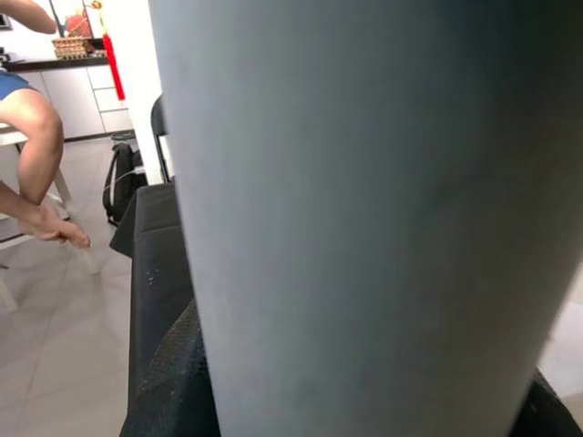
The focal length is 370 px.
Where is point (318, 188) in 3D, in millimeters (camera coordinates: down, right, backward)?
(-4, 4, -53)

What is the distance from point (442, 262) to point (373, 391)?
26 millimetres

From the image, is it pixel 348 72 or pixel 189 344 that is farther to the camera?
pixel 189 344

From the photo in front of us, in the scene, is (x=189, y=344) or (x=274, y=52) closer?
(x=274, y=52)

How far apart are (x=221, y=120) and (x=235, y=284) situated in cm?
2.6

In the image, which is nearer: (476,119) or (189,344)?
(476,119)

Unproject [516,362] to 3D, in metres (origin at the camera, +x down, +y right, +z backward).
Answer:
(0.025, 0.038, -0.061)

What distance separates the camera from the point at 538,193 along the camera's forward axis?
52 millimetres

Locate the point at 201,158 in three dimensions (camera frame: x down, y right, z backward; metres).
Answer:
(-0.009, -0.013, -0.056)

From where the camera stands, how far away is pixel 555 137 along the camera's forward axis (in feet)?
0.165

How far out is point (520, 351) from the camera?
0.199ft

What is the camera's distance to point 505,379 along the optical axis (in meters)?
0.062

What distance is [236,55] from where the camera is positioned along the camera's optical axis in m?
0.049

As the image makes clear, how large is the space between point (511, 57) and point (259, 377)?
0.202 ft

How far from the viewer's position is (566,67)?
0.157 ft

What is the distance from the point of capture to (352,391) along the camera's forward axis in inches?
2.46

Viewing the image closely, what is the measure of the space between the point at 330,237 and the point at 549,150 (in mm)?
33

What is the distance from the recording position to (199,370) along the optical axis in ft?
0.221

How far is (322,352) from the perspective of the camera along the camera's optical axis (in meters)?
0.060

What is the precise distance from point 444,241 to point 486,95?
0.020 m
